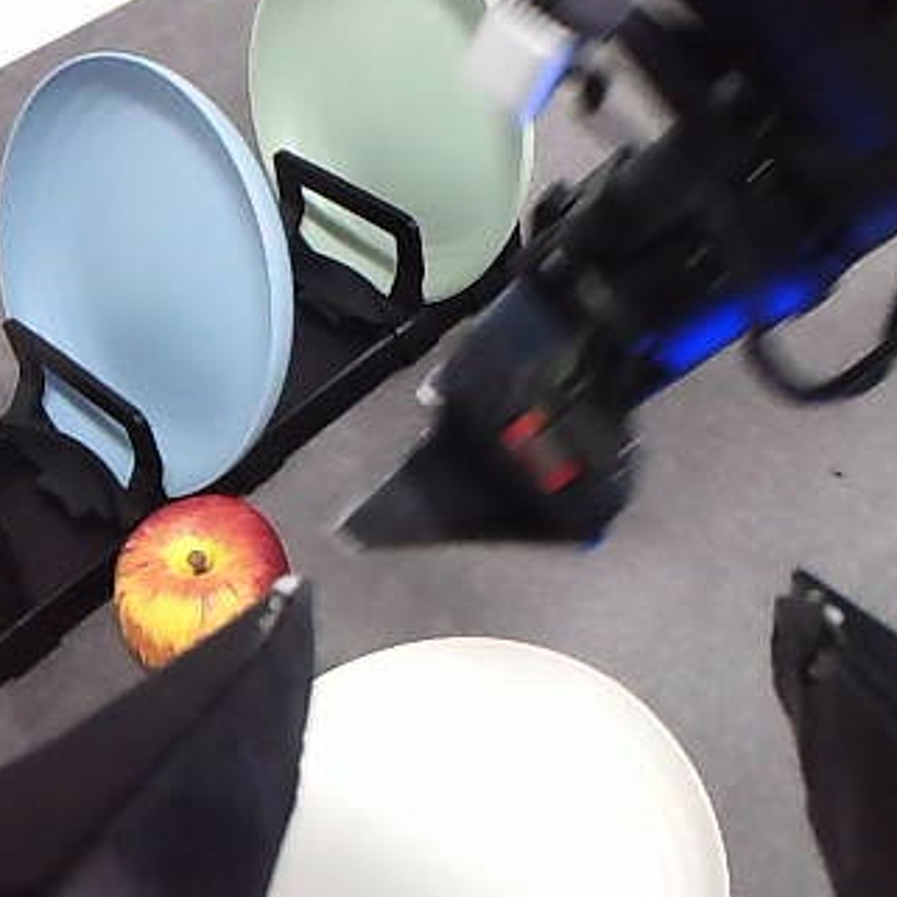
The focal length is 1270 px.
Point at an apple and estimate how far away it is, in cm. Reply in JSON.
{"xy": [202, 557], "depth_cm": 51.0}
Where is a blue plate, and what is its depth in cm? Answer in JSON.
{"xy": [141, 241], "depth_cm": 59.8}
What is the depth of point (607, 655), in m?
0.540
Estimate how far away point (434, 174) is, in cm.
65.9
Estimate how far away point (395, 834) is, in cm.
48.0
